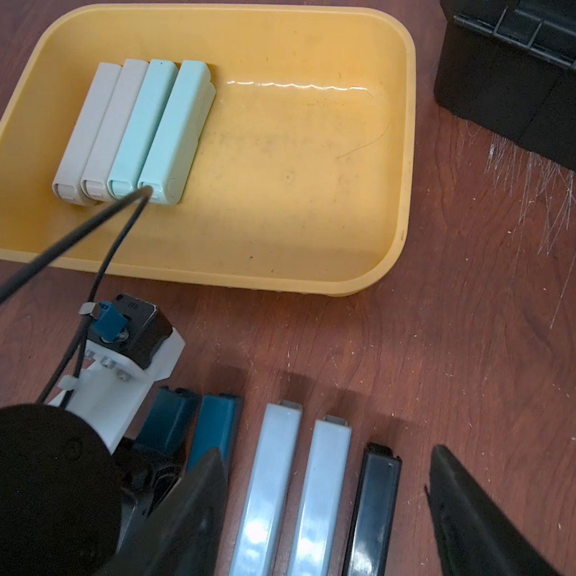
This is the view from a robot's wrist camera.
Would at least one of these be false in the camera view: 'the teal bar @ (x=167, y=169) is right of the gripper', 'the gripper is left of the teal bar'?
yes
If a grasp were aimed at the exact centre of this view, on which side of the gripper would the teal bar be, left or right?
left
